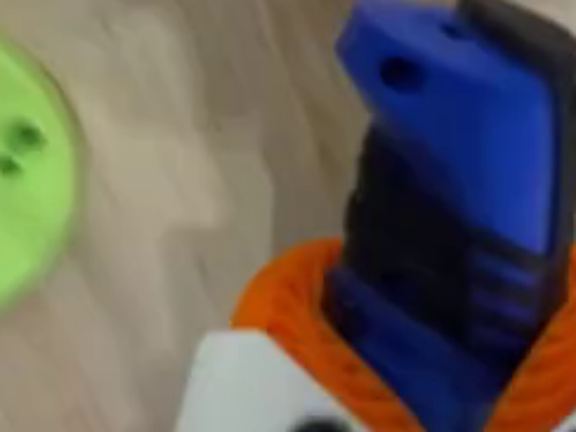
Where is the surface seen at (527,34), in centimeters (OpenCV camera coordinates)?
(4.2, -3.2, 14.6)

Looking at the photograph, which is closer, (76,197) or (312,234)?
(76,197)

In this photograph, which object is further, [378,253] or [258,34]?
[258,34]

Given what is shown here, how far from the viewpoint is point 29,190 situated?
0.245 metres

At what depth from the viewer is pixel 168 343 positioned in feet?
0.947

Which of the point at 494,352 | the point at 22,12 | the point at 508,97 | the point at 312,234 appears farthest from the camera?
the point at 312,234

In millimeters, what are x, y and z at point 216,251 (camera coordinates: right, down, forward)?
(-22, 11, 280)

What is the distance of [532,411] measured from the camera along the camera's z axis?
5.76 inches

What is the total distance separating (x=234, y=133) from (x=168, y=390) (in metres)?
0.090

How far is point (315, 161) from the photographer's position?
27.5 cm

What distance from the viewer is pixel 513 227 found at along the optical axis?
0.153 m

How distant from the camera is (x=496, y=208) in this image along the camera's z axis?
15.2cm

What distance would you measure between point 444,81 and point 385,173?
0.080 feet

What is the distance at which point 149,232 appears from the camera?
275 millimetres

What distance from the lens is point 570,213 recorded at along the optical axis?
0.516ft

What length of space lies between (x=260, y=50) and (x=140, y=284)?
0.270 feet

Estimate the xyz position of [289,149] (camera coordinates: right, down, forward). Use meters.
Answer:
(0.001, -0.021, 0.272)

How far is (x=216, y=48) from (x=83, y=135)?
4.6 cm

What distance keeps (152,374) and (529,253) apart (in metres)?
0.168

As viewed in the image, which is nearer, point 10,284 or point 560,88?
point 560,88

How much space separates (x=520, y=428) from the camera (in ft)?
0.469

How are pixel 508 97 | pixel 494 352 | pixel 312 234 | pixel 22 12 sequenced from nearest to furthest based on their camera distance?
pixel 508 97, pixel 494 352, pixel 22 12, pixel 312 234
